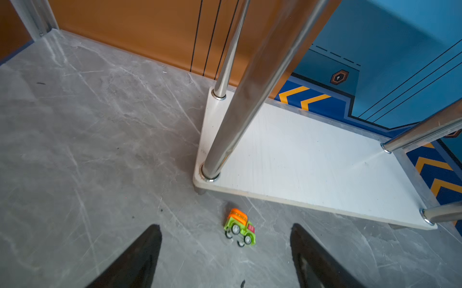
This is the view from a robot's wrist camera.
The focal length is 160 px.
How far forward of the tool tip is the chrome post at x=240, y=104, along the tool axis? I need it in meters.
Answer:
0.064
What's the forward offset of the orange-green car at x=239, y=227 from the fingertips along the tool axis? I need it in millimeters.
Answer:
101
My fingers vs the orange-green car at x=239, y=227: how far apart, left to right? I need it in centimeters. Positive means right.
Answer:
+2.4
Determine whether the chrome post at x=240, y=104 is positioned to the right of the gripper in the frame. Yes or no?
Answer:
Yes
